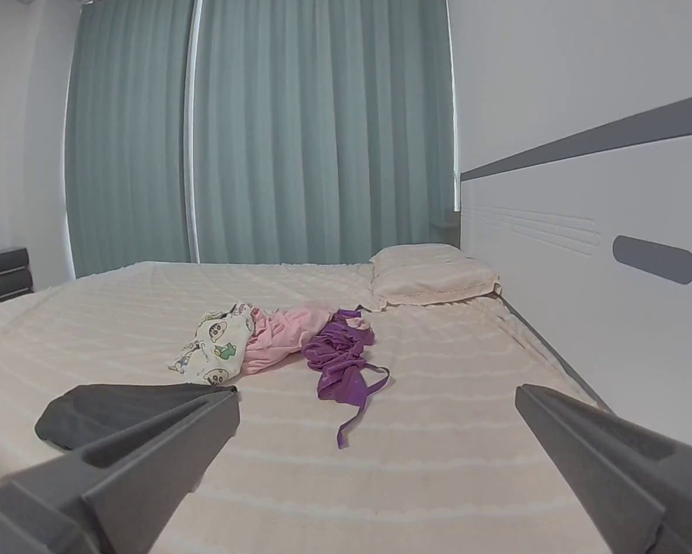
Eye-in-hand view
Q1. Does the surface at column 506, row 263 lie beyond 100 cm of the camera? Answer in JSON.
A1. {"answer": false}

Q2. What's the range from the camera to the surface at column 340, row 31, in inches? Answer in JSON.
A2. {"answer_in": 61.3}

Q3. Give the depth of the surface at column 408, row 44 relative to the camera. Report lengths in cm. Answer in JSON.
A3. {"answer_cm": 152.4}

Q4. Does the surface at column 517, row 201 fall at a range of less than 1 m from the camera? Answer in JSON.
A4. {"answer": true}

